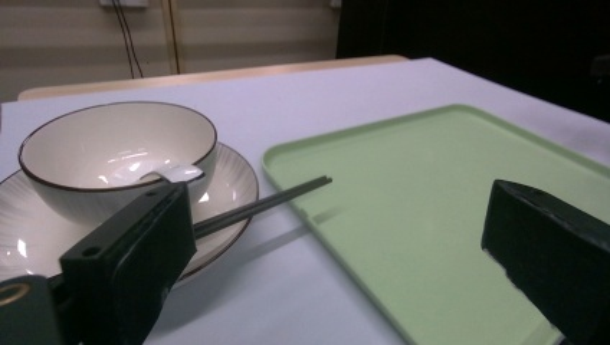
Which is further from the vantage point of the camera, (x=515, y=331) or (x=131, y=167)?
(x=131, y=167)

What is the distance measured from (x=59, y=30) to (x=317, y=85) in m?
1.321

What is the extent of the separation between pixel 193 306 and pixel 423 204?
216 millimetres

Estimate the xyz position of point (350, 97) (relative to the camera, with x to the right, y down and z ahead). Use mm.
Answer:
(73, -122, 503)

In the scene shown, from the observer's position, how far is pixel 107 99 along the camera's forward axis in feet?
1.323

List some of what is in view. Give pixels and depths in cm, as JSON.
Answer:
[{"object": "bowl", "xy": [118, 154], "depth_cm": 24.9}, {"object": "tray", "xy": [432, 178], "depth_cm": 33.4}]

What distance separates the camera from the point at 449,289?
223mm

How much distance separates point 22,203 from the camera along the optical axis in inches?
8.94

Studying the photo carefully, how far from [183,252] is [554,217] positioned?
90mm

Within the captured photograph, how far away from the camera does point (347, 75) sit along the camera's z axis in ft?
1.933

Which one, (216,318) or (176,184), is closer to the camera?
(176,184)

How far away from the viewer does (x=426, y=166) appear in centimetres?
35.3

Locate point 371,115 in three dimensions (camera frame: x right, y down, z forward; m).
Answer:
(0.097, -0.083, 0.455)

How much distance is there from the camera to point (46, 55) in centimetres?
127.1

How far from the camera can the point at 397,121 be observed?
42.3 cm

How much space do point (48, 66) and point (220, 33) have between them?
76.9 cm

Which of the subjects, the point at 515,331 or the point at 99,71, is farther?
the point at 99,71

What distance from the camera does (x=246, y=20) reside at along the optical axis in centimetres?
166.1
